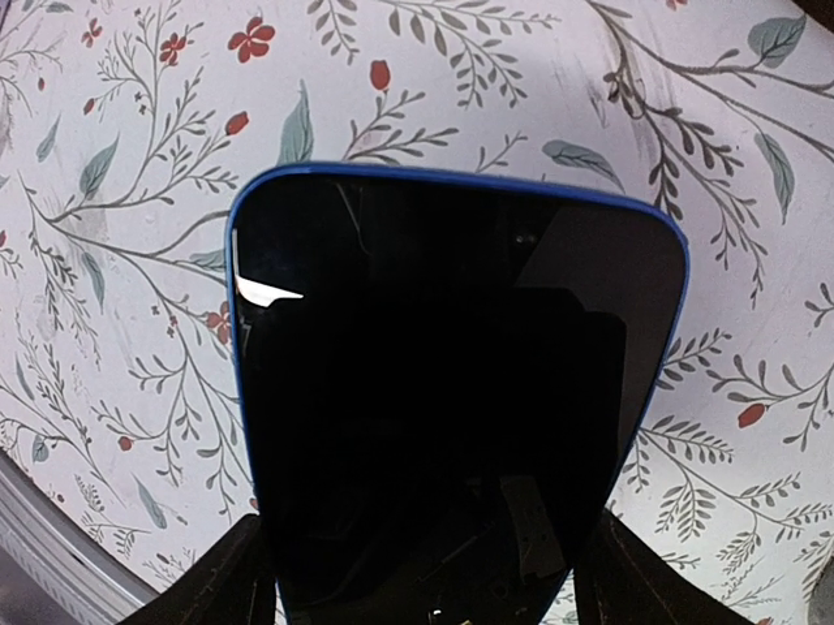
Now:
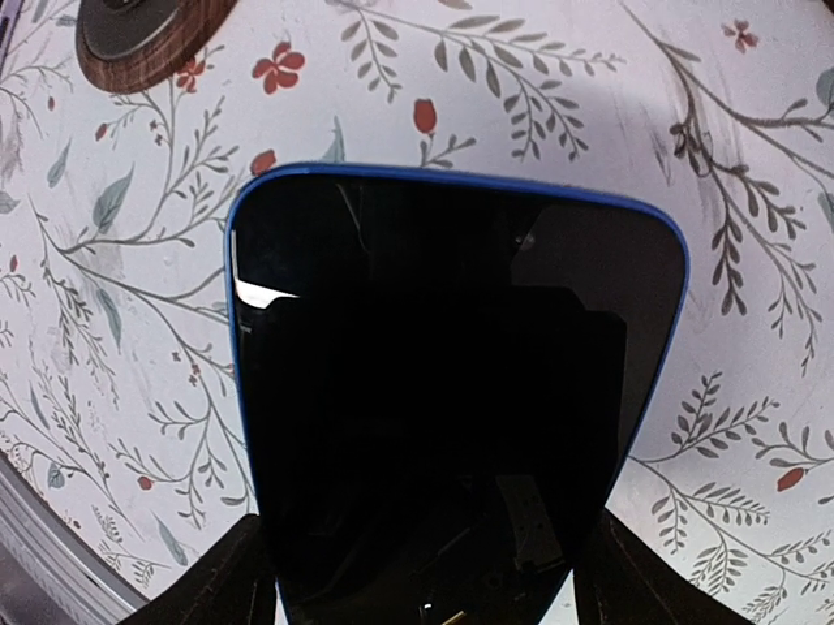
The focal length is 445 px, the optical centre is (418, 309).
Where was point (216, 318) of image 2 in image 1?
[193, 269]
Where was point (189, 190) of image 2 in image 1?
[170, 153]
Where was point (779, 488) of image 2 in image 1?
[741, 425]
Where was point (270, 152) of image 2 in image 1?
[243, 114]
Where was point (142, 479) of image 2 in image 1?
[122, 440]
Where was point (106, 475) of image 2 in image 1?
[88, 441]
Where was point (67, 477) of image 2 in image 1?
[50, 448]
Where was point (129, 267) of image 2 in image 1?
[113, 229]
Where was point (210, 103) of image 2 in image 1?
[190, 74]
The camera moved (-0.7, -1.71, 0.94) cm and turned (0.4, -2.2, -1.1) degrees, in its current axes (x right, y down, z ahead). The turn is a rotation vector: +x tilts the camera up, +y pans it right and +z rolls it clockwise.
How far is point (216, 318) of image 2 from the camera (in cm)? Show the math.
In image 1: (193, 269)
Lens distortion: too large to triangulate
Depth ≈ 13.3 cm
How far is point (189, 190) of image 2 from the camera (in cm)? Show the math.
In image 1: (170, 153)
Lens distortion: too large to triangulate
Depth ≈ 12.7 cm
